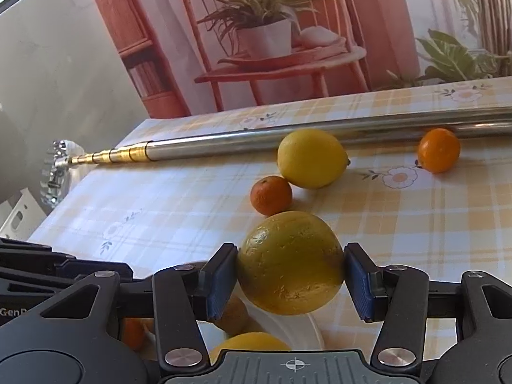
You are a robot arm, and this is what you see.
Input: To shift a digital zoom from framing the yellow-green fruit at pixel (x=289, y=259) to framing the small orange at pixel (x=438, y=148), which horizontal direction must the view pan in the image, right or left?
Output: right
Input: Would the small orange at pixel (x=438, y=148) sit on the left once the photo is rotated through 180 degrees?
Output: yes
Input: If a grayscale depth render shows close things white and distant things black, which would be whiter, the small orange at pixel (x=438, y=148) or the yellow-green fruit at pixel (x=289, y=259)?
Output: the yellow-green fruit
